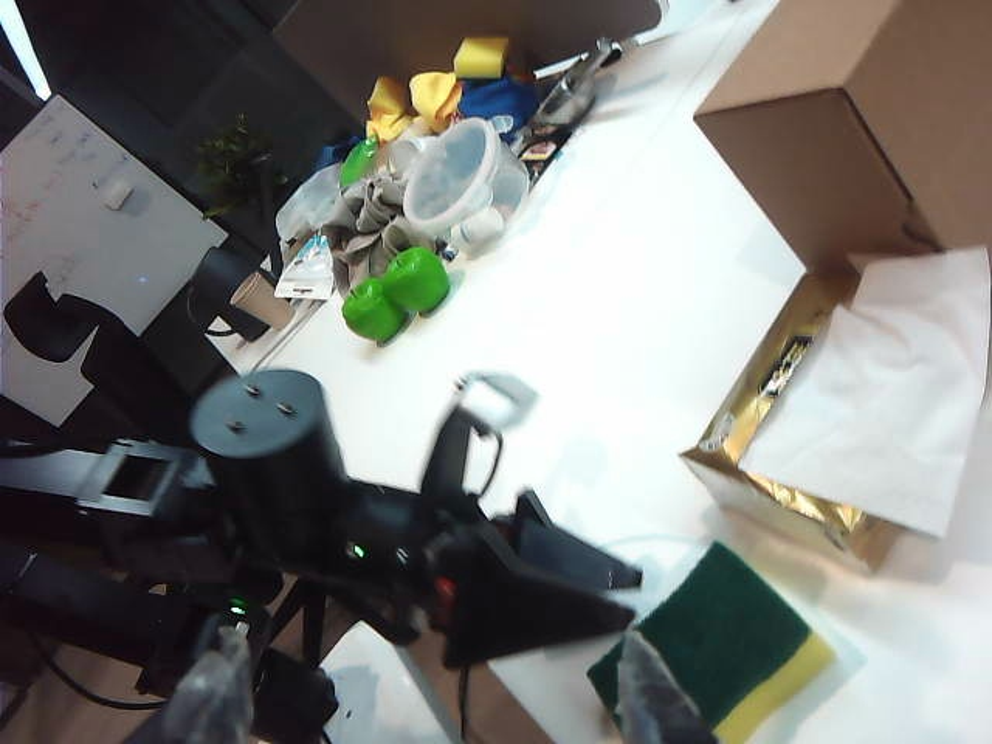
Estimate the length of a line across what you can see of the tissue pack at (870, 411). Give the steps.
Actual span ≈ 12.3 cm
Endpoints: (840, 502), (924, 256)
Span in pixels = sqrt((924 - 840)^2 + (502 - 256)^2) = 260 px
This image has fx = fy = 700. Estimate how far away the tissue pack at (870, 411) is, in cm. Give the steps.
Depth = focal length * actual span / span in pixels = 700 * 12.3 / 260 = 33.1 cm
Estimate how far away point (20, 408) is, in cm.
325.0
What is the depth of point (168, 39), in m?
3.441
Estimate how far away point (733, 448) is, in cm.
35.2
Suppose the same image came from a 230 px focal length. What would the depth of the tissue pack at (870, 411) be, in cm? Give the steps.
Depth = focal length * actual span / span in pixels = 230 * 12.3 / 260 = 10.9 cm
